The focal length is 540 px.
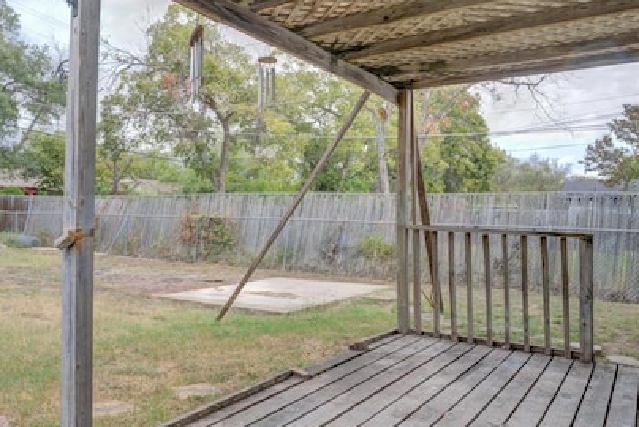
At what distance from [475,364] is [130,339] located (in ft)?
8.49

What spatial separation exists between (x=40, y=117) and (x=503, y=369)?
18.4m

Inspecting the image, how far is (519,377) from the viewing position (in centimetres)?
315

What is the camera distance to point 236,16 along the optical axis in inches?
107

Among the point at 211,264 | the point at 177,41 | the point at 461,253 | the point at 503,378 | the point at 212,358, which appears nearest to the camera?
the point at 503,378

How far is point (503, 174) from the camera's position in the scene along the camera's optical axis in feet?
82.1

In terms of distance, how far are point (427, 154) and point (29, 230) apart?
11.0 meters

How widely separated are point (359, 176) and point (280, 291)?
31.2 ft

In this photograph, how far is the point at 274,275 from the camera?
352 inches

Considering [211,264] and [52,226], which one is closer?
[211,264]

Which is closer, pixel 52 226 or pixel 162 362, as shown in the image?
pixel 162 362

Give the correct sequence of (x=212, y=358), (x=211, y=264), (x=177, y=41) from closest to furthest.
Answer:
(x=212, y=358)
(x=211, y=264)
(x=177, y=41)

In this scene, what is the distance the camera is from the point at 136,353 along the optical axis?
3843mm

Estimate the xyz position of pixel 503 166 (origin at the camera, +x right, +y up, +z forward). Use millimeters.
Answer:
(8202, 2143, 25207)

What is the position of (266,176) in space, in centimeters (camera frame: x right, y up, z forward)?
(-164, 114, 1620)

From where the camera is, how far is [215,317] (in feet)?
17.0

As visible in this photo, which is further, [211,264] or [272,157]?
[272,157]

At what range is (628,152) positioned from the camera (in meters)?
19.9

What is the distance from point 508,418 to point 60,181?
768 inches

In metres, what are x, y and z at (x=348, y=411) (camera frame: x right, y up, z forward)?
(0.12, -0.89, 2.48)

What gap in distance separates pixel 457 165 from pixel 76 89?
17226 millimetres

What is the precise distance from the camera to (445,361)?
3432 millimetres

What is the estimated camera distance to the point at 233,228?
10.6 metres
